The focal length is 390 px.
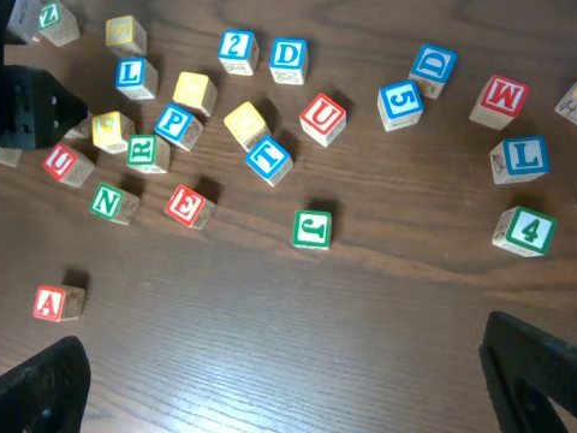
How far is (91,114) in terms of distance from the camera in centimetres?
41.3

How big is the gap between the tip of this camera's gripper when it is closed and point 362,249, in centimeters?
26.5

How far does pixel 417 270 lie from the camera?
0.34m

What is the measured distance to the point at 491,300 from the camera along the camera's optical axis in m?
0.33

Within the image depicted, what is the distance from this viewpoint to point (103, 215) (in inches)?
14.14

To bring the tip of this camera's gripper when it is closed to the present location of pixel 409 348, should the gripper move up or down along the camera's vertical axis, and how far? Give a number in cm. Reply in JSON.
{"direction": "down", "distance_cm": 7.6}

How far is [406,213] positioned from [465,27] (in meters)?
0.18

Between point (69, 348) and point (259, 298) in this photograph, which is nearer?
point (69, 348)

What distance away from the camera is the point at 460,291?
0.33 meters

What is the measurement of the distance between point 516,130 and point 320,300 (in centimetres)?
22.7

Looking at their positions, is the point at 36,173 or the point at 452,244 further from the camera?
the point at 36,173

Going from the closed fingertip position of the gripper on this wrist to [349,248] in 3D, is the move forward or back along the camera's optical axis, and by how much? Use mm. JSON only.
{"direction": "forward", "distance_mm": 258}

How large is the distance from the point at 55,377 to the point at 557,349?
0.323 ft

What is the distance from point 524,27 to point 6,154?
52.9 centimetres

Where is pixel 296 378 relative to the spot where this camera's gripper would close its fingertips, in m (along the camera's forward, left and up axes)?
(0.247, -0.011, -0.107)

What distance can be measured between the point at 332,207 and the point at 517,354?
0.923 feet

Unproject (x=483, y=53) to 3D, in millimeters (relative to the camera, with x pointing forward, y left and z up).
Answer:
(361, -178, 149)

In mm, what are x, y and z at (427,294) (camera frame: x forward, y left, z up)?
(337, -118, -66)

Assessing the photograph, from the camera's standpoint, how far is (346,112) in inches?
14.65

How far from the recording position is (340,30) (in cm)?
38.6

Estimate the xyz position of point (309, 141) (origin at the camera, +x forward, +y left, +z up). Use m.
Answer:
(0.373, -0.020, 0.071)

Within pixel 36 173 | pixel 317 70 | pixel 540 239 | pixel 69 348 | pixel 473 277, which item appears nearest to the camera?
pixel 69 348

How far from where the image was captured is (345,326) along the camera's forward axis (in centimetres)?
34.3

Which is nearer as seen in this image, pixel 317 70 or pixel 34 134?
pixel 34 134

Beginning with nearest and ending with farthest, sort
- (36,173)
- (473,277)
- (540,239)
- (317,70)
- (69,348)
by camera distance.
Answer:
(69,348) < (540,239) < (473,277) < (317,70) < (36,173)

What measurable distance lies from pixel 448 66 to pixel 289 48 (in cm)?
14.0

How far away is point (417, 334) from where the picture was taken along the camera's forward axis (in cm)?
33.3
